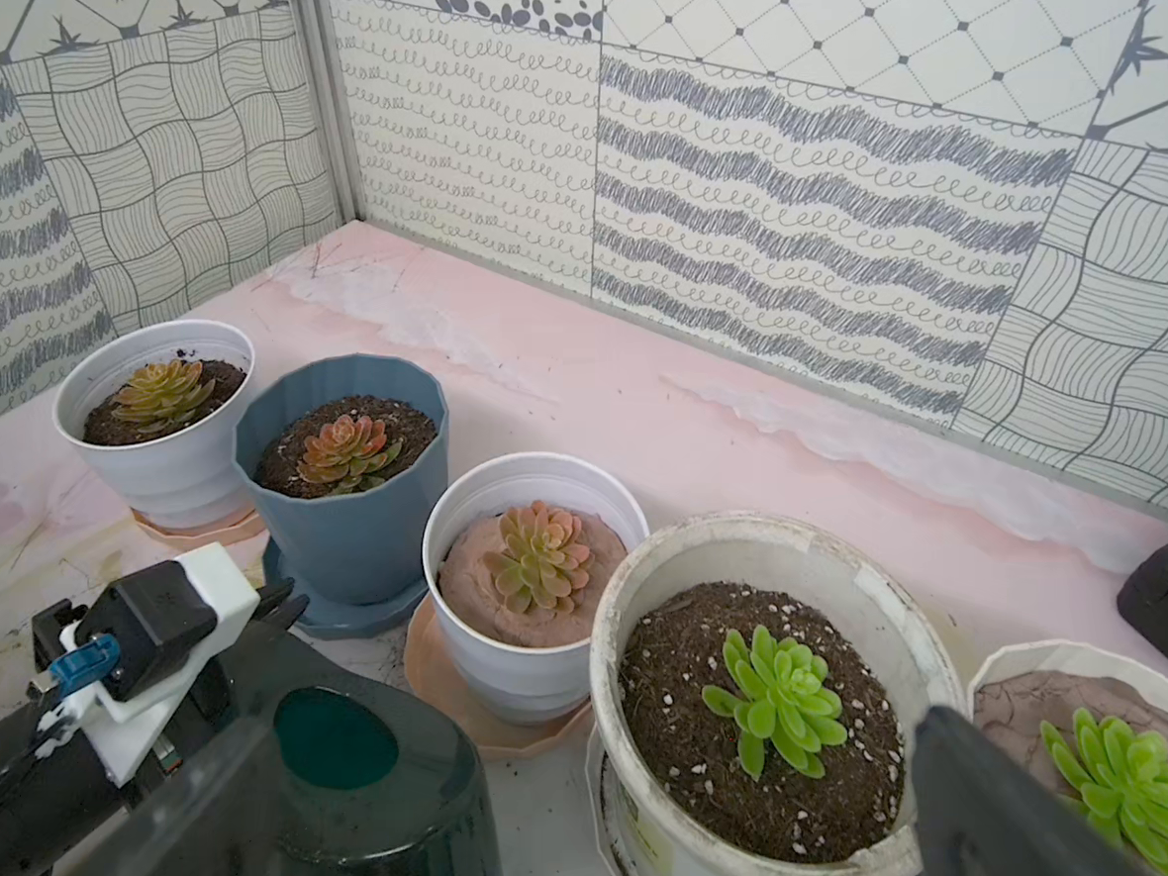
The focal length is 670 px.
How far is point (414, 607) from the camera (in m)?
0.47
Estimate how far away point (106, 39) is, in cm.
64.3
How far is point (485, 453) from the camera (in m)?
0.60
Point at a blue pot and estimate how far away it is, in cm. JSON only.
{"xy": [347, 542], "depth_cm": 41.6}
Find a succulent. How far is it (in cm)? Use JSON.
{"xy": [789, 712], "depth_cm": 30.3}
